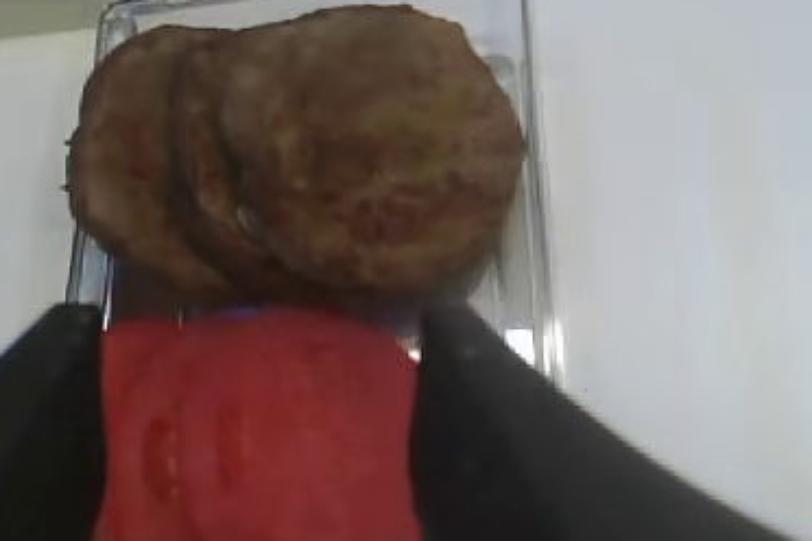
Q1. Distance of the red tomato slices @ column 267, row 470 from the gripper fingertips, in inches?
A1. approx. 6 in

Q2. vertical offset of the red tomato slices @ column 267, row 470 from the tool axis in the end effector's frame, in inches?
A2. down: 4 in

